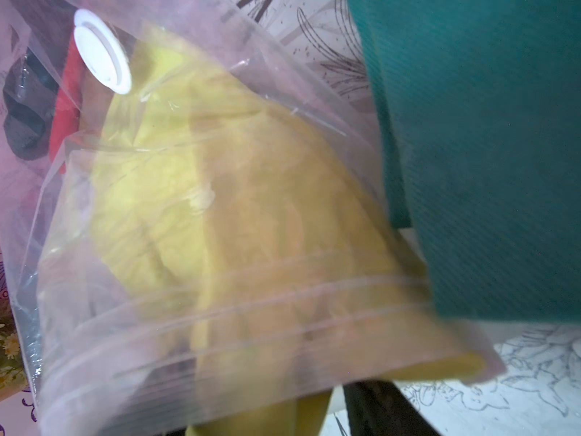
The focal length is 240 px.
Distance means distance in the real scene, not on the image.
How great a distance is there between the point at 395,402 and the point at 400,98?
0.085 meters

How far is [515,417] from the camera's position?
4.73 inches

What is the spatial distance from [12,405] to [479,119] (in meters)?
0.815

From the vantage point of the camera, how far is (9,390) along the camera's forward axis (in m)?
0.364

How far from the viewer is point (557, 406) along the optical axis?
0.370ft

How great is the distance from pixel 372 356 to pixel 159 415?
0.062m

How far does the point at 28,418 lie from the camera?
461 mm

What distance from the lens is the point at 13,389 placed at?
36.9 centimetres

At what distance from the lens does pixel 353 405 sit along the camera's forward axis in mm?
85

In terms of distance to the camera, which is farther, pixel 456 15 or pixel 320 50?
pixel 320 50

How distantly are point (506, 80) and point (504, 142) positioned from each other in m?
0.017

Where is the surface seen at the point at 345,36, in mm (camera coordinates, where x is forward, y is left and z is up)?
(141, -30, 96)

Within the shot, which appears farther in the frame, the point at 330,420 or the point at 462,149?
the point at 330,420

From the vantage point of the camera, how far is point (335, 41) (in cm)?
14.5

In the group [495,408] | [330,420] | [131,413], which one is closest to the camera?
[131,413]

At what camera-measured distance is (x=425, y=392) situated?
0.139 metres

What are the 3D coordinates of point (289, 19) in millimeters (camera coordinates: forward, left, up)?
(158, 1, 120)

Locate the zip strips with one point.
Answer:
(224, 301)
